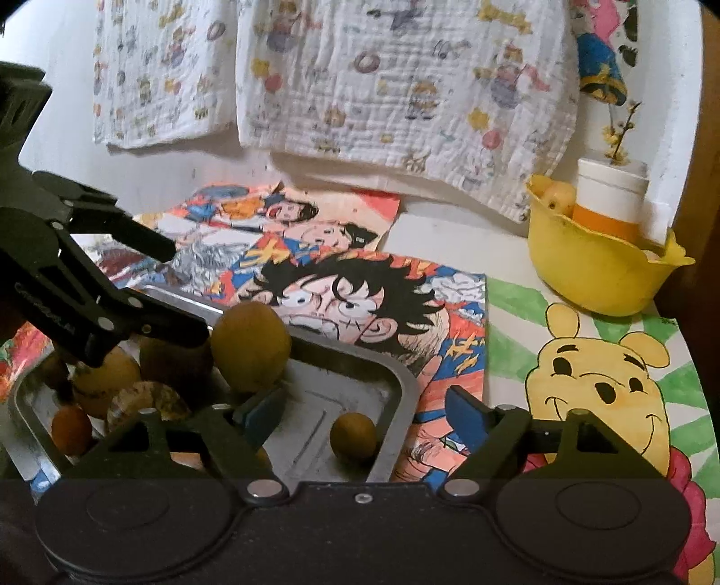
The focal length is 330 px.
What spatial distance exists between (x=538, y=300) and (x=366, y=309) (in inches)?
7.24

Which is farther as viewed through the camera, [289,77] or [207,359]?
[289,77]

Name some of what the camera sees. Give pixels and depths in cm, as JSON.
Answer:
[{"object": "metal tray", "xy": [395, 374], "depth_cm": 22.0}, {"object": "small round fruit", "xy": [353, 435], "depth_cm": 17.2}, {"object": "large fruit", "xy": [249, 347], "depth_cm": 19.4}, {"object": "yellow bowl", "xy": [593, 270], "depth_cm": 26.2}]

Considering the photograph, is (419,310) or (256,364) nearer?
(256,364)

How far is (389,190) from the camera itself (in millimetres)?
465

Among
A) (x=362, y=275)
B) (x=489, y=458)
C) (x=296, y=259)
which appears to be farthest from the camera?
(x=296, y=259)

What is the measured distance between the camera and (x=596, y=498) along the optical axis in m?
0.044

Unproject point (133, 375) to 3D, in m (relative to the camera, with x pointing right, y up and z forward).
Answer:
(-0.144, -0.041, 0.171)

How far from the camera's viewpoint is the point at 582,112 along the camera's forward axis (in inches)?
12.25

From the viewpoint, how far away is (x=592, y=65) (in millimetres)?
266

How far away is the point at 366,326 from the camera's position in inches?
10.99

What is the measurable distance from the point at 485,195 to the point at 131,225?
0.400 meters

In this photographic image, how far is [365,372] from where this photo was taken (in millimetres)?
231

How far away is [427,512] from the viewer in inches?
1.95

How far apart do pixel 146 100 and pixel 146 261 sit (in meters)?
0.430

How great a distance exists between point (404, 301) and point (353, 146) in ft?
0.838

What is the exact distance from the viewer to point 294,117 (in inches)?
16.08

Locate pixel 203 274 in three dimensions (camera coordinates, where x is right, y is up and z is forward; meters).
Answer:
(-0.174, 0.038, 0.332)
